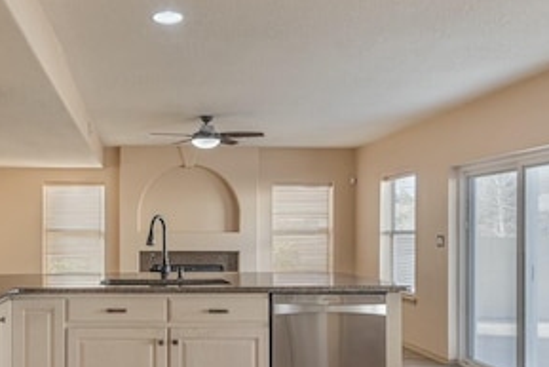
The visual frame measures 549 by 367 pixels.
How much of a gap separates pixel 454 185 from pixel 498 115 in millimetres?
937

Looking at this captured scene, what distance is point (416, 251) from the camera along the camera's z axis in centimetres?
695

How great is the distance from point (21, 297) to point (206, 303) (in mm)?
965

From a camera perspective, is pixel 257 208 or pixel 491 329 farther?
pixel 257 208

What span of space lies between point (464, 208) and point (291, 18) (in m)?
3.36

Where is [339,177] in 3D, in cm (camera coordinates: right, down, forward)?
(81, -6, 866)

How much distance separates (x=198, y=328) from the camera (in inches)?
124

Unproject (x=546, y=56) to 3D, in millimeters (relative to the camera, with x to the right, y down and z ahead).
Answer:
(1749, -825, 4670)

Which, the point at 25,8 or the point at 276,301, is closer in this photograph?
the point at 25,8

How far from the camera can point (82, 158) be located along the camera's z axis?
6628 millimetres

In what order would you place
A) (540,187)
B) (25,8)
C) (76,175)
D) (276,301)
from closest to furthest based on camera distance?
(25,8) < (276,301) < (540,187) < (76,175)

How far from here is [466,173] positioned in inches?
248

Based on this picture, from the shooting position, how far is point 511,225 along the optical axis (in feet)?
18.3

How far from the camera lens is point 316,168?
8.61m

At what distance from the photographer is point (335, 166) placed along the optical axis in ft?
28.4

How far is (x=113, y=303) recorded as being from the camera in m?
3.07

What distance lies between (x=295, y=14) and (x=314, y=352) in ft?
6.03

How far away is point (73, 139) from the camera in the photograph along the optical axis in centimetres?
542

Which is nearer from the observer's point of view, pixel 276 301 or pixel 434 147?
pixel 276 301

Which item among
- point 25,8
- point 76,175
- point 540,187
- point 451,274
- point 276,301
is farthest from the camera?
point 76,175

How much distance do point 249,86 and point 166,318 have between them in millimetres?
2506

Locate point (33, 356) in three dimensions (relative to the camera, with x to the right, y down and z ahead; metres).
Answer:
(-1.24, 0.89, 2.96)

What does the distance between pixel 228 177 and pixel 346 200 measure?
5.54 feet
